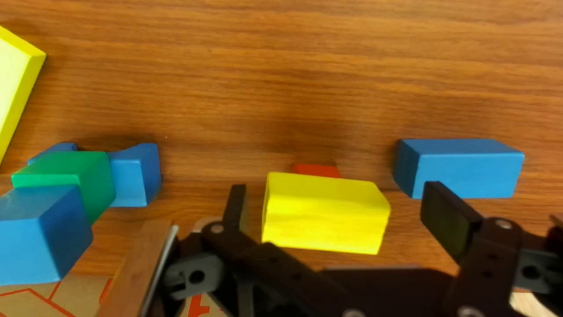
The blue block seen at [470, 169] and the yellow block seen at [325, 215] sit about 0.09 m from each other.
In this photo, of the yellow block seen at [325, 215] and pixel [344, 108], the more distant one is pixel [344, 108].
Measured in 3D, the distance from pixel [328, 67] to pixel [525, 104] is 0.12 m.
The depth of pixel [82, 64] is 0.18 m.
A straight line from pixel [82, 64] to pixel [190, 158] would be 0.08 m long.
From where the picture was taken, the blue block seen at [470, 169] is about 0.18 m away.
Along the camera's viewing axis, pixel [375, 31] is 0.18 m out.
Pixel [71, 176] is at a depth of 0.14 m.
